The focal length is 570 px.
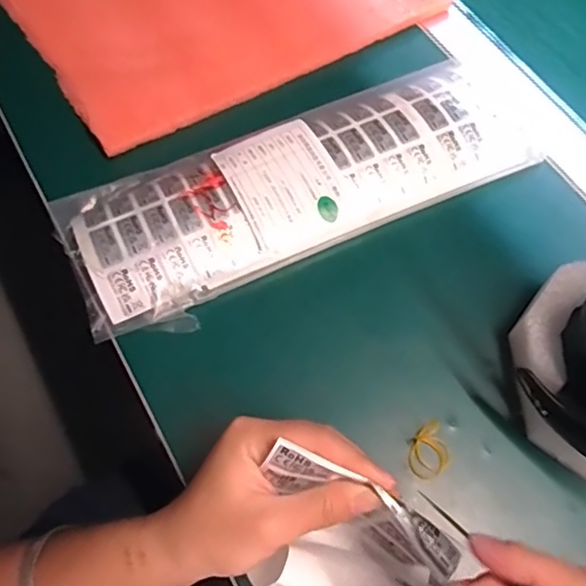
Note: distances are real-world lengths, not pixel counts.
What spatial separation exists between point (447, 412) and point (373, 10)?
13.54 inches

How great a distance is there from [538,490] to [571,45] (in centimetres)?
103.0

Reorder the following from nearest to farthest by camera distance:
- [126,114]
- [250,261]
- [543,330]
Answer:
1. [543,330]
2. [250,261]
3. [126,114]

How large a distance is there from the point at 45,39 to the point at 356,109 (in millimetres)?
275

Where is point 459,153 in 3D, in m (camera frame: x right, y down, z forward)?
(0.122, -0.102, 0.416)

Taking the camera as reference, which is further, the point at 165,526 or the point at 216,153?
the point at 216,153

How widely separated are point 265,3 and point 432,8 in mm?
146

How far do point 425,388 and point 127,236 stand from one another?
0.226m

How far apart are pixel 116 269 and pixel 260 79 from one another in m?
0.201

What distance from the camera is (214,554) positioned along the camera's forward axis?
0.276m

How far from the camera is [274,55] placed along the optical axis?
0.468 metres

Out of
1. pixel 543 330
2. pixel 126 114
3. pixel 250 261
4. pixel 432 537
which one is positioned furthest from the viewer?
pixel 126 114

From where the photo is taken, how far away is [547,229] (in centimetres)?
40.4

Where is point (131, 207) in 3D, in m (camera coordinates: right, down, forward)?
(-0.113, -0.060, 0.396)

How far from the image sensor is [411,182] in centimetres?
40.8

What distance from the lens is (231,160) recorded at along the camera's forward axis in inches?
15.99

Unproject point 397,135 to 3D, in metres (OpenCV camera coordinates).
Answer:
(0.077, -0.116, 0.415)

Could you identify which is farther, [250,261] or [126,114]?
[126,114]

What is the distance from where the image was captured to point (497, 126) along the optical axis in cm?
42.7

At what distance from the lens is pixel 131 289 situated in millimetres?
376

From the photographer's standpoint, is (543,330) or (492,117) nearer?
(543,330)

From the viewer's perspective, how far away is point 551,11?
3.546 feet

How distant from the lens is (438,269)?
0.403 m
